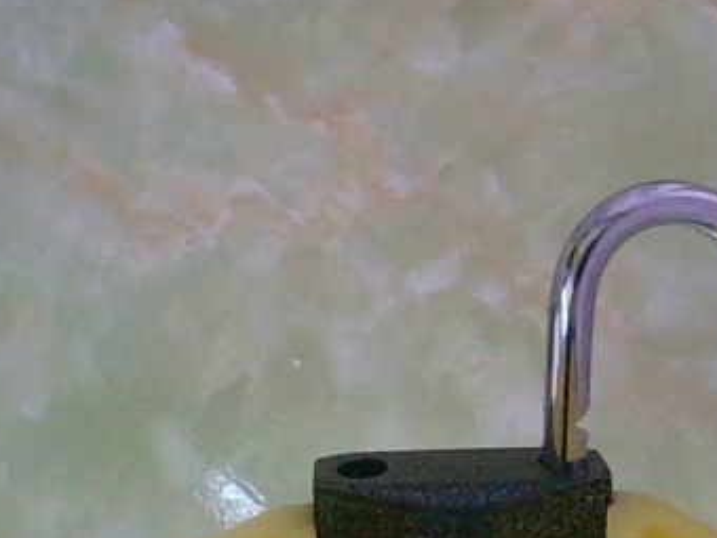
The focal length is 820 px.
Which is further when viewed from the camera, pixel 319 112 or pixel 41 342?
pixel 41 342

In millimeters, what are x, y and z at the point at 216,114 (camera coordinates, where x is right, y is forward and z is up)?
(-37, 220, 41)

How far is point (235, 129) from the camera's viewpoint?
0.218m

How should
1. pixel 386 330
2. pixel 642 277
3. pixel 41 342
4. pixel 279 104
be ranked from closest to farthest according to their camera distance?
pixel 642 277
pixel 386 330
pixel 279 104
pixel 41 342

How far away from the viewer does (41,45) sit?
0.818ft

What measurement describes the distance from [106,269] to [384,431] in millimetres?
90

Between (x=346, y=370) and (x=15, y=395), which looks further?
(x=15, y=395)

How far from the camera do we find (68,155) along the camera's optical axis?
23.9 centimetres

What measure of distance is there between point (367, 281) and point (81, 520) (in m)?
0.098

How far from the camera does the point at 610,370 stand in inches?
6.74

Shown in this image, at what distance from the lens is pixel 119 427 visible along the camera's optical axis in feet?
0.720

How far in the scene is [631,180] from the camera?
0.174 m

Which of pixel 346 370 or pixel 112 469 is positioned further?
pixel 112 469

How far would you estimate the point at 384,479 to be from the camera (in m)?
0.086

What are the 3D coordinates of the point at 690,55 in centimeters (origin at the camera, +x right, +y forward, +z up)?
(7.3, 17.2, 4.7)

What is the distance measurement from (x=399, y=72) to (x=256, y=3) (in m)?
0.048

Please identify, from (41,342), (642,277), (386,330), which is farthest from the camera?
(41,342)

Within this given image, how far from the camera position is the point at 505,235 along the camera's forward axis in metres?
0.184

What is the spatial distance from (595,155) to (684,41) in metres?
0.032

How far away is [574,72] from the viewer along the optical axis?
18.2 centimetres

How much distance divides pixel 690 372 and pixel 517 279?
4.2cm

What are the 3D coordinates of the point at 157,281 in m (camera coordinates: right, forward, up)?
(-0.052, 0.221, -0.003)

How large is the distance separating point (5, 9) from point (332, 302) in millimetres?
146
